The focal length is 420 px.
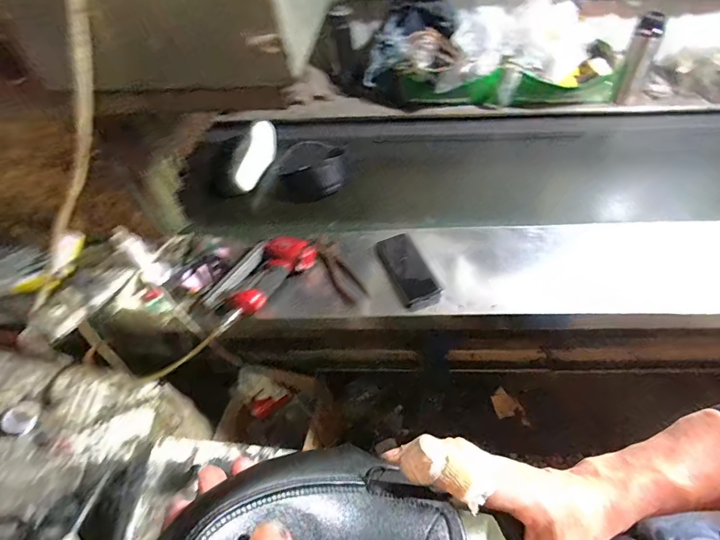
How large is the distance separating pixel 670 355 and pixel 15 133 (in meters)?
1.817

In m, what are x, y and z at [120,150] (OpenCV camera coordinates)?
(-0.458, -0.233, 0.875)

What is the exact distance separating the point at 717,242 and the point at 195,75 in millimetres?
1111

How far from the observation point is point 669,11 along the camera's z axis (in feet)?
3.396

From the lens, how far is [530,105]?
1.157m

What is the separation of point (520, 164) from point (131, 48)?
975mm

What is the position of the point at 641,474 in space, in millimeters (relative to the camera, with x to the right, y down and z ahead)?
(231, 168, 319)

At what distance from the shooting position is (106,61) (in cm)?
67.2

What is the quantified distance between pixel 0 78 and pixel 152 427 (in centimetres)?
70.1

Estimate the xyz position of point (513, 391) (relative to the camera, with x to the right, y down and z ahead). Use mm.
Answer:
(576, 452, 1507)

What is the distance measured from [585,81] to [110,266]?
1.257 metres

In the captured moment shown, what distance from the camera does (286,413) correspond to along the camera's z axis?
136.4 centimetres

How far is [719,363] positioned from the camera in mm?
1245

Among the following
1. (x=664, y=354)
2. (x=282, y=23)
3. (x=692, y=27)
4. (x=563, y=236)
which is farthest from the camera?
(x=664, y=354)

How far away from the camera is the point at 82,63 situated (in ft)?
2.078

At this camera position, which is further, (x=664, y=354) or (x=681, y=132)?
(x=664, y=354)

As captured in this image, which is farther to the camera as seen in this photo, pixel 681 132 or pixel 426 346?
pixel 426 346

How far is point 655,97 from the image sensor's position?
1.135 metres

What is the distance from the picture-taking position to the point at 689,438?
33.2cm

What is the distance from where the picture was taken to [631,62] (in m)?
1.083

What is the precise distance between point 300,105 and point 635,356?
1.345 m

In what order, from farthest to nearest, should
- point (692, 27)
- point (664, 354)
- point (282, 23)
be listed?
point (664, 354)
point (692, 27)
point (282, 23)
